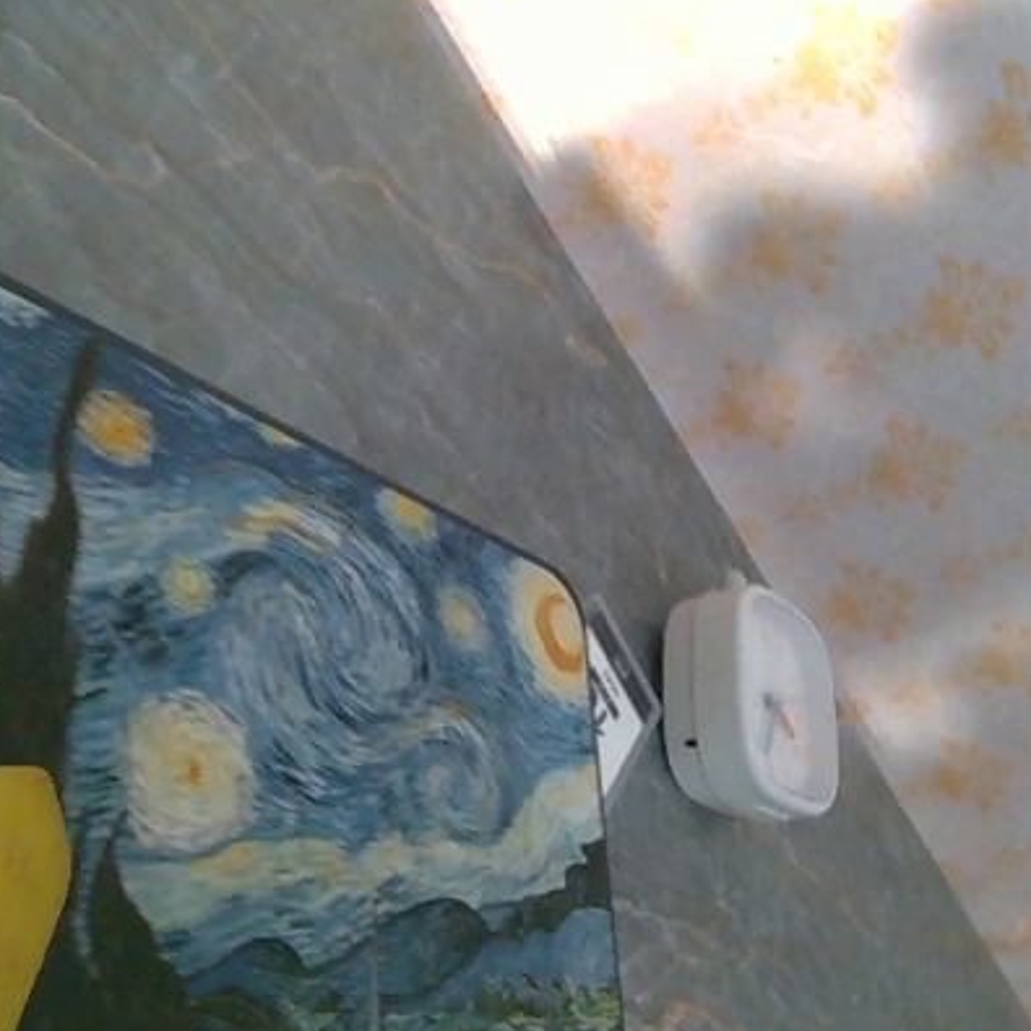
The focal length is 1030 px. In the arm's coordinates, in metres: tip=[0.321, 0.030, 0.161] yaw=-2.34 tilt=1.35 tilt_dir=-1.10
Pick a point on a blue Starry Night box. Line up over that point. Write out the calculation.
Blue Starry Night box: at (295, 693)
Where the gripper would land: (61, 947)
Offset right in the picture ≈ 0.028 m
Offset up in the picture ≈ 0.046 m
Picture right, in the arm's axes = (cos(yaw), sin(yaw)) = (cos(-2.34), sin(-2.34)) = (-0.696, -0.718)
Picture up, in the arm's axes = (-sin(yaw), cos(yaw)) = (0.718, -0.696)
Move = offset right × picture right + offset up × picture up = 0.028 × (-0.696, -0.718) + 0.046 × (0.718, -0.696) = (0.014, -0.052) m
Goal = tip + move = (0.321, 0.030) + (0.014, -0.052) = (0.335, -0.022) m
Distance to move = √(0.014² + (-0.052)²) = 0.054 m
Lined up before moving (within 0.02 m)? 0.054 ≥ 0.02, so no
